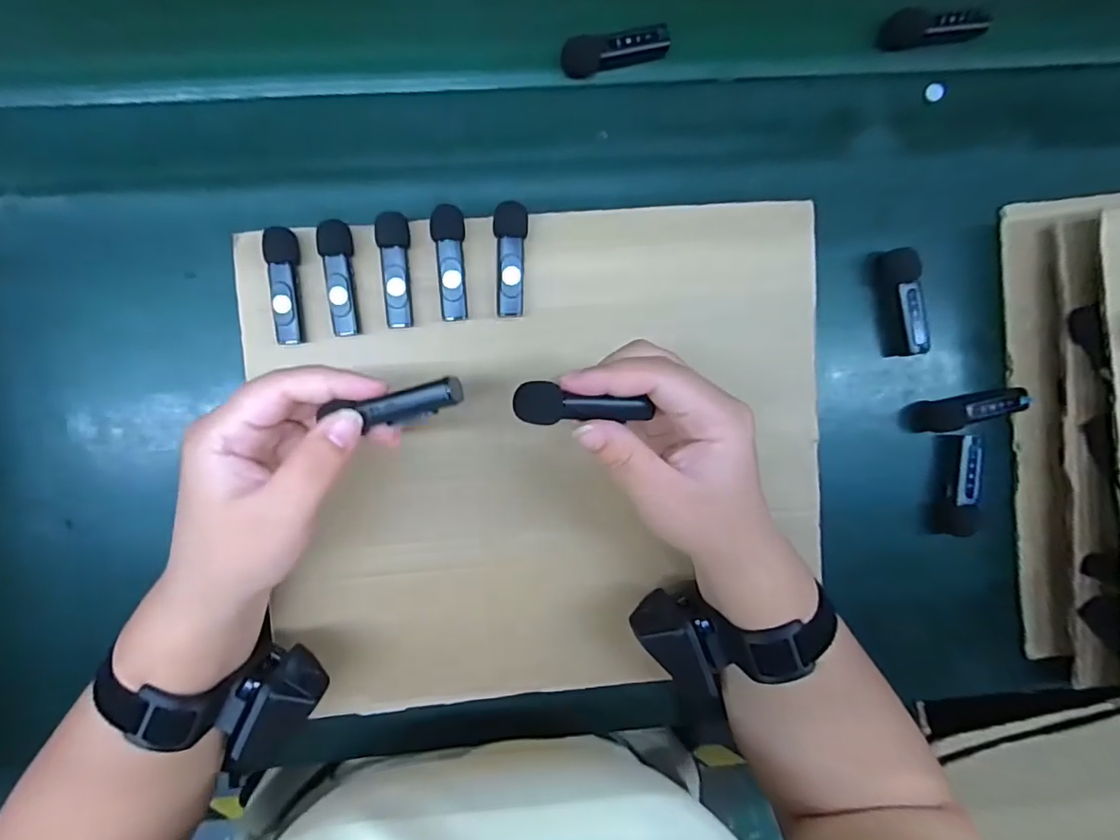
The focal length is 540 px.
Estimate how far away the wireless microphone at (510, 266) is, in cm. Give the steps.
Edges: (510, 201), (510, 317)
Physical span parallel to the image plane ≈ 6.9 cm
Apparent span = 317 − 201 = 116 px
Distance = focal length × physical span ÷ apparent span = 540 × 6.9 ÷ 116 = 32.1 cm
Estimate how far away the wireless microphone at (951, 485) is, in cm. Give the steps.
Edges: (961, 434), (951, 536)
Physical span parallel to the image plane ≈ 6.6 cm
Apparent span = √((961 − 951)² + (536 − 434)²) = 102 px
Distance = focal length × physical span ÷ apparent span = 540 × 6.6 ÷ 102 = 34.9 cm
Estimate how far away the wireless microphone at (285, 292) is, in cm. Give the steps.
Edges: (278, 226), (291, 344)
Physical span parallel to the image plane ≈ 6.9 cm
Apparent span = √((291 − 278)² + (344 − 226)²) = 119 px
Distance = focal length × physical span ÷ apparent span = 540 × 6.9 ÷ 119 = 31.3 cm
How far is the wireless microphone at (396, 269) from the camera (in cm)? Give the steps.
Edges: (390, 211), (402, 328)
Physical span parallel to the image plane ≈ 6.8 cm
Apparent span = √((402 − 390)² + (328 − 211)²) = 118 px
Distance = focal length × physical span ÷ apparent span = 540 × 6.8 ÷ 118 = 31.1 cm
